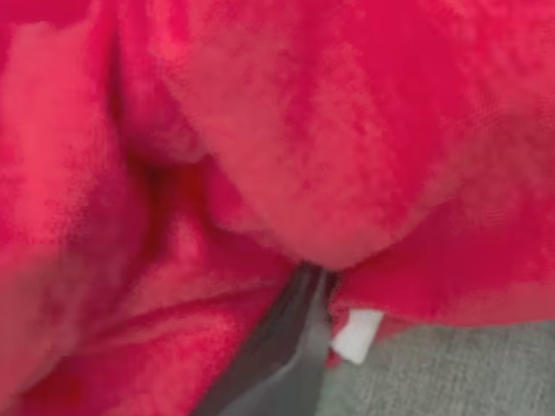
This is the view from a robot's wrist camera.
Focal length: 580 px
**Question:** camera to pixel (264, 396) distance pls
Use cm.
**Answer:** 7.5 centimeters

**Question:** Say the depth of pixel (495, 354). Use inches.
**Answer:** 3.5 inches

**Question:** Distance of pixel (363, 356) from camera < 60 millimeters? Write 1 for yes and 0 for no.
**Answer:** 0

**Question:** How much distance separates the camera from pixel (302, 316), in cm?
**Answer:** 8.6 centimeters

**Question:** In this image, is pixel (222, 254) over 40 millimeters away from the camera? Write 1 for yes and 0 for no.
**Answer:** 1

